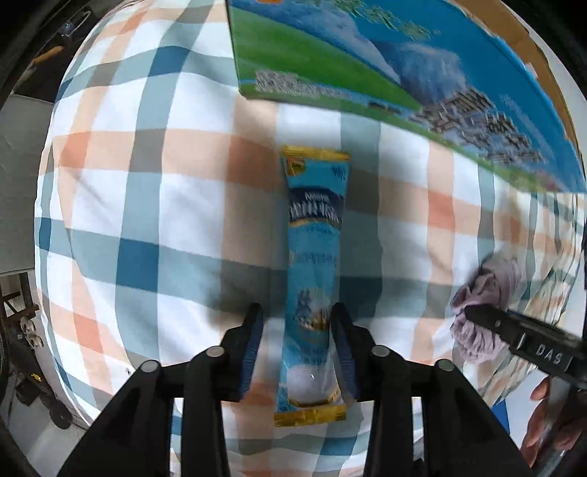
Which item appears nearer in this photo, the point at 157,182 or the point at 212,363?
the point at 212,363

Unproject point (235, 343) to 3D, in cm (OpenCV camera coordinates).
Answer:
(-2.7, 3.9, 8.4)

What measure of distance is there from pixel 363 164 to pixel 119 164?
15.9 cm

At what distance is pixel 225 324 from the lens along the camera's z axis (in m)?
0.12

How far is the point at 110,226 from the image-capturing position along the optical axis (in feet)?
0.34

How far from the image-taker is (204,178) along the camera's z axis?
0.12 metres

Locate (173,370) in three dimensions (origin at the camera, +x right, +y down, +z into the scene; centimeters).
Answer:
(-4.8, 4.6, 6.6)

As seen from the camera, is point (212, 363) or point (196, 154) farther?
point (196, 154)

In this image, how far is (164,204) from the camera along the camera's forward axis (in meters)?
0.11

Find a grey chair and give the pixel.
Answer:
(18, 184)

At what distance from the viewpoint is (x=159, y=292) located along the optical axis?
116 millimetres

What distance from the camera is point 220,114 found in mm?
111

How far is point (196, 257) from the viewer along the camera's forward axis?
119 mm

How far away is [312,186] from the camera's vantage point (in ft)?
0.37

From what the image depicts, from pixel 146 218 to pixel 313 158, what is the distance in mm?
103

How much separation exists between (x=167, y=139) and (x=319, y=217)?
0.339 ft

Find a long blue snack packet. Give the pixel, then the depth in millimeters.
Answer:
[314,272], 112 millimeters
